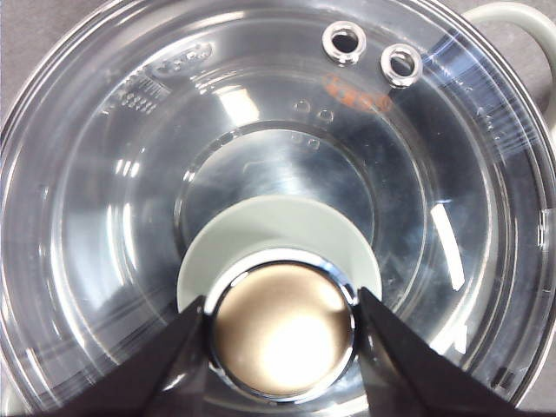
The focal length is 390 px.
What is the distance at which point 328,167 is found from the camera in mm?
255

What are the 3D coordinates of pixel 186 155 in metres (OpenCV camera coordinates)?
(-0.061, -0.031, 0.236)

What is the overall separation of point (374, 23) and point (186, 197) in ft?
0.509

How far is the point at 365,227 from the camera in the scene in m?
0.262

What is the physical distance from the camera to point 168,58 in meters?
0.165

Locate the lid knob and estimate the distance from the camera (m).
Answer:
(282,334), 0.088 m

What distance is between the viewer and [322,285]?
9.2 cm

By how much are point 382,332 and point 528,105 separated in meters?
0.124

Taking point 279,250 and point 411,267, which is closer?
point 279,250

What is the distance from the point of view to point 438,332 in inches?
8.37

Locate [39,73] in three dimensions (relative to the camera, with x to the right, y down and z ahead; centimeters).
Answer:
(-9.1, -4.9, 14.5)

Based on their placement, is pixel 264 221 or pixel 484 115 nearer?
pixel 264 221

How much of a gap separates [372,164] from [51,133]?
17.4cm

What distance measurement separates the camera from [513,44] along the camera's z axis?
28.6 cm

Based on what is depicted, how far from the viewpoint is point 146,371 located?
69 mm

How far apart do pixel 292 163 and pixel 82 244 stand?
12.8 centimetres

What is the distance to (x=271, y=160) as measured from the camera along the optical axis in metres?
0.253

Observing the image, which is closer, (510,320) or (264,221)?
(264,221)
